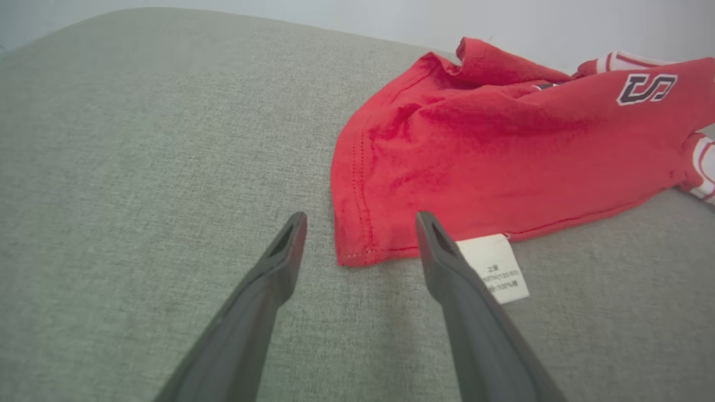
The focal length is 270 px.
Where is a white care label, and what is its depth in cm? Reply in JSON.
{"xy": [487, 253], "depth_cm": 13.7}
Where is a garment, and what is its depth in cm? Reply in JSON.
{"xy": [507, 146], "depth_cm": 18.4}
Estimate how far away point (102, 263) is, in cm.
11.6
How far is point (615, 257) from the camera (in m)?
0.16
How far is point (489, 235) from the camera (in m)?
0.15
